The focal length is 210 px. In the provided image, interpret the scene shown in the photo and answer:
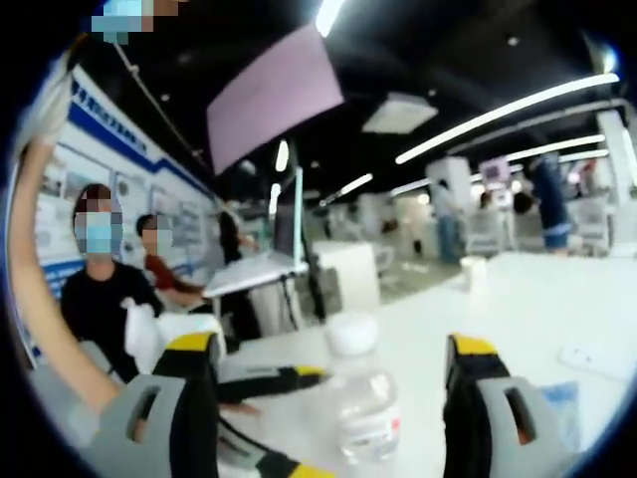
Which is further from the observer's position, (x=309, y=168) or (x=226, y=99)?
(x=309, y=168)

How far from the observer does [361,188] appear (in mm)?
5015

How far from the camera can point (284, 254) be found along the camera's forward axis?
2.148ft

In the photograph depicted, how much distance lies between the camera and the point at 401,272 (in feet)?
11.221

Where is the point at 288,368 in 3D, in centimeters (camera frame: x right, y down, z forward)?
(-4.4, 13.7, 19.8)

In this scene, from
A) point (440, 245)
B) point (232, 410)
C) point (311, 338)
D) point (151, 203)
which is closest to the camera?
point (232, 410)

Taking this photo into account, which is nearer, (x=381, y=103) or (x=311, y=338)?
(x=311, y=338)

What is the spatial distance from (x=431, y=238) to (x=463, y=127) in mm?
2409

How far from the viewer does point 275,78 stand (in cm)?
48.2

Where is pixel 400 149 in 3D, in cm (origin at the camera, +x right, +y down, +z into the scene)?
(169.2, -220.9, 445.7)

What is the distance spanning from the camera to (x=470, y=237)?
2.322 metres

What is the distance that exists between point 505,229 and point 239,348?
2.978 metres

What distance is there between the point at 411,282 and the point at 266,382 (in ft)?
9.546

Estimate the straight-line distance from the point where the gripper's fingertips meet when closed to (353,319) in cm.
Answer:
0.8

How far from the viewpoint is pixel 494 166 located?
91.26 inches

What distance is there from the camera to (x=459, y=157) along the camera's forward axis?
4.446 m

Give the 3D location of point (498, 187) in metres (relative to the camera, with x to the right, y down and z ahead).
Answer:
(2.529, -0.832, 2.336)

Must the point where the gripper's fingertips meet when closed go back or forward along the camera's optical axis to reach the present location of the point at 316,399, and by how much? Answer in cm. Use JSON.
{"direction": "forward", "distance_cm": 11.5}

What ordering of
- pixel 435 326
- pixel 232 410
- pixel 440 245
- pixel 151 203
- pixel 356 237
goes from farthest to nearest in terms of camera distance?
1. pixel 356 237
2. pixel 440 245
3. pixel 151 203
4. pixel 435 326
5. pixel 232 410

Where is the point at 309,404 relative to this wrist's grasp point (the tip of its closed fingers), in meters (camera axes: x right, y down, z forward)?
(-0.039, 0.171, 0.105)

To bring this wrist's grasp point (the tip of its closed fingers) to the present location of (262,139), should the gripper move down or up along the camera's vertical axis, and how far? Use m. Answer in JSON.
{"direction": "up", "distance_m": 0.369}

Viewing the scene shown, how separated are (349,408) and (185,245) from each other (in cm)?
341.6

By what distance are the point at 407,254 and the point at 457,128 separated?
9.846 ft

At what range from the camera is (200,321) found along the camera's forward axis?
132 mm

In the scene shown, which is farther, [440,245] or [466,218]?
[440,245]

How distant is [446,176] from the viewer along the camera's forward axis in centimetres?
448.5

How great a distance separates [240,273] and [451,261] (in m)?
3.298
